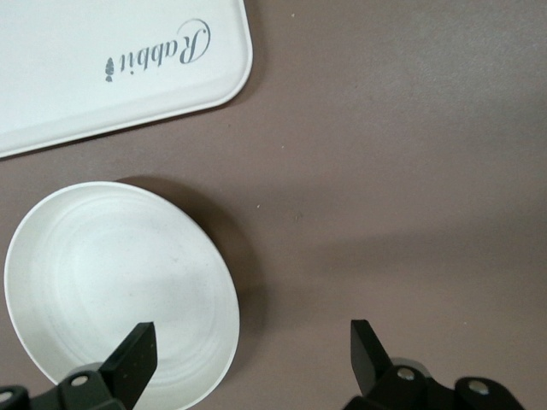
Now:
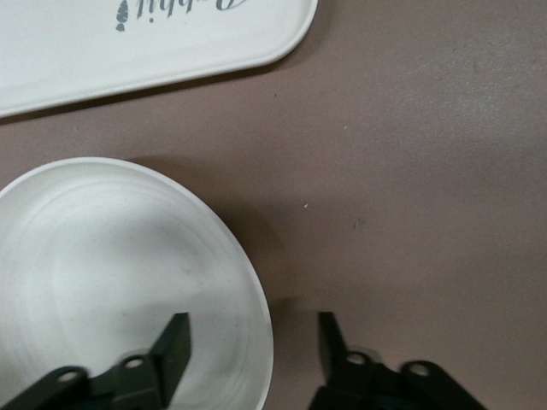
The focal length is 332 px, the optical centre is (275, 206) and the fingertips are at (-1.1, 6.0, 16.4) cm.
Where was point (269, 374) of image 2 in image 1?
[236, 338]
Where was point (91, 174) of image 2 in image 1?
[96, 192]
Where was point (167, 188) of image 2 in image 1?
[154, 200]
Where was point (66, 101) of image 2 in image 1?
[71, 139]
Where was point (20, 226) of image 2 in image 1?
[46, 234]
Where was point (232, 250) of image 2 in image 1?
[206, 243]
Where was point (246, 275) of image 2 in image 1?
[218, 261]
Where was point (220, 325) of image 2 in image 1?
[203, 298]
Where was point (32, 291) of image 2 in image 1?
[59, 282]
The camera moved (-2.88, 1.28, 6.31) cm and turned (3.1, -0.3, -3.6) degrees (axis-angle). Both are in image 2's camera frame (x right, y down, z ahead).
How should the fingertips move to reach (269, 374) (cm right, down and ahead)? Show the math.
In image 1: (236, 338)
Lens distortion: small
Without the rotation = (236, 338) rotated by (-3.1, 0.3, 3.6) degrees = (228, 356)
Shift in x = 228 − 269 = -41 px
Pixels from centre = 228 − 275 = -47 px
Depth = (focal length × move right − pixels from centre × move ahead) ÷ shift = (332 × (-2.88) − (-47) × 6.31) ÷ (-41) = (-956.16 − (-296.57)) ÷ (-41) = -659.59 ÷ (-41) = 16.1 cm
Right of the camera = (x − centre x) × depth ÷ focal length = (269 − 275) × 16.1 ÷ 332 = -0.3 cm
Down from the camera = (y − centre y) × depth ÷ focal length = (374 − 206) × 16.1 ÷ 332 = 8.1 cm
From the fingertips = (right, down, depth) − fingertips = (-0.3, 8.1, 16.1) − (-1.1, 6.0, 16.4) = (0.8, 2.1, -0.3) cm
If I closed now, would that point be between the fingertips? no
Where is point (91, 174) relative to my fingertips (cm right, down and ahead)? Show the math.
In image 1: (96, 192)
Lens distortion: small
Without the rotation = (96, 192) rotated by (-3.1, 0.3, 3.6) degrees = (99, 199)
Shift in y = 199 − 174 = 25 px
Pixels from centre = 199 − 206 = -7 px
Depth = (focal length × move down − pixels from centre × move ahead) ÷ shift = (332 × 1.28 − (-7) × 6.31) ÷ 25 = (424.96 − (-44.17)) ÷ 25 = 469.13 ÷ 25 = 18.8 cm
Right of the camera = (x − centre x) × depth ÷ focal length = (91 − 275) × 18.8 ÷ 332 = -10.4 cm
Down from the camera = (y − centre y) × depth ÷ focal length = (174 − 206) × 18.8 ÷ 332 = -1.8 cm
From the fingertips = (right, down, depth) − fingertips = (-10.4, -1.8, 18.8) − (-1.1, 6.0, 16.4) = (-9.3, -7.8, 2.4) cm
If I closed now, would that point be between the fingertips? no
